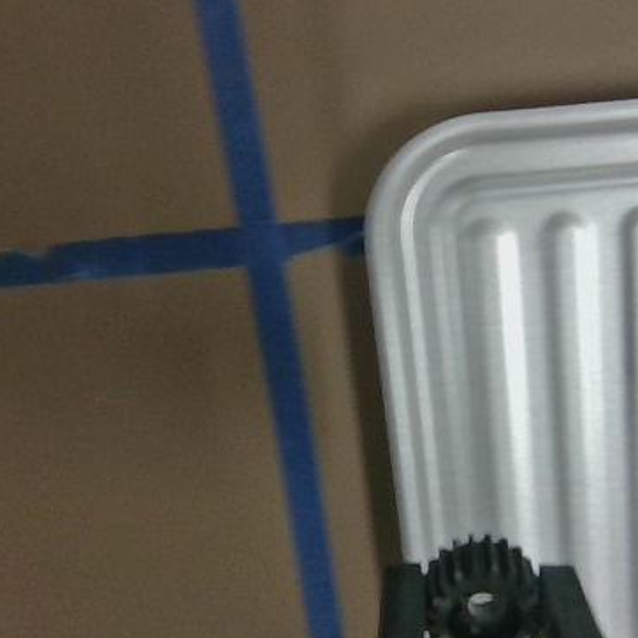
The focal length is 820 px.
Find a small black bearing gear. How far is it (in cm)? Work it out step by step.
Location: (480, 586)
Endpoints: (428, 604), (539, 599)
Span in the image = sqrt((539 - 428)^2 + (604 - 599)^2) = 111 px
True span: about 1.9 cm
Depth = focal length * true span / span in the image = 820 * 1.9 / 111 = 14.0 cm
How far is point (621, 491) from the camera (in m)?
0.228
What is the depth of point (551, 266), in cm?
21.0
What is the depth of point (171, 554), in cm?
22.9
